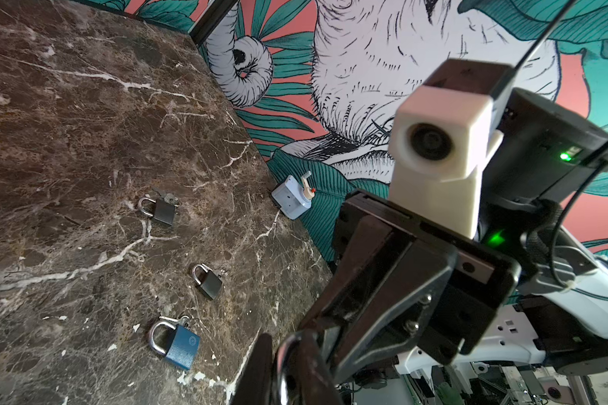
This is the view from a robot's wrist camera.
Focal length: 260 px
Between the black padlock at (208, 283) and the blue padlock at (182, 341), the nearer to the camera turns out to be the blue padlock.
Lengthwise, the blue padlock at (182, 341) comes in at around 2.4 in.
